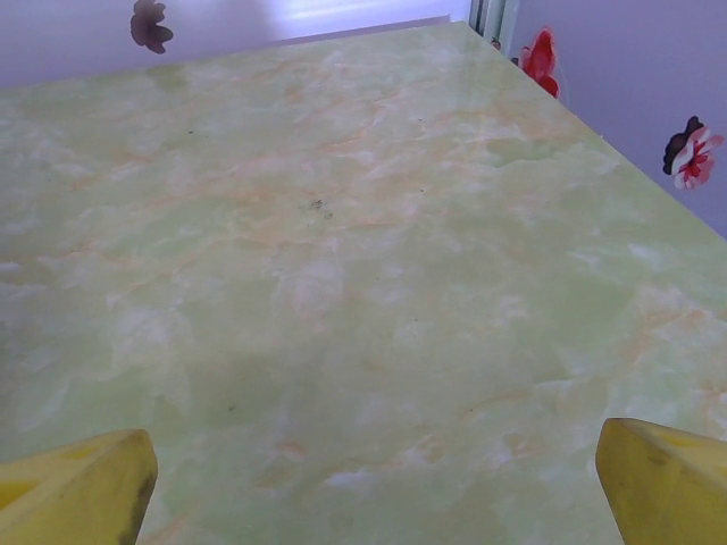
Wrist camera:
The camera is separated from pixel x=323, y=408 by 16.6 cm.
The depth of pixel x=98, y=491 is 7.7 cm.
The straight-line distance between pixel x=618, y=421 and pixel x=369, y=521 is 8.8 cm.
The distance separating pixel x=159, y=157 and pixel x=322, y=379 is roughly 19.3 cm.
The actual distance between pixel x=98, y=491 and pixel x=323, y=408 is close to 9.5 cm.
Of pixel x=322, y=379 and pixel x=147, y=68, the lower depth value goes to pixel x=322, y=379.
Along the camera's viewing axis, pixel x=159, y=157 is 27.9 cm out.
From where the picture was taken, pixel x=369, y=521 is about 14.0 cm away.
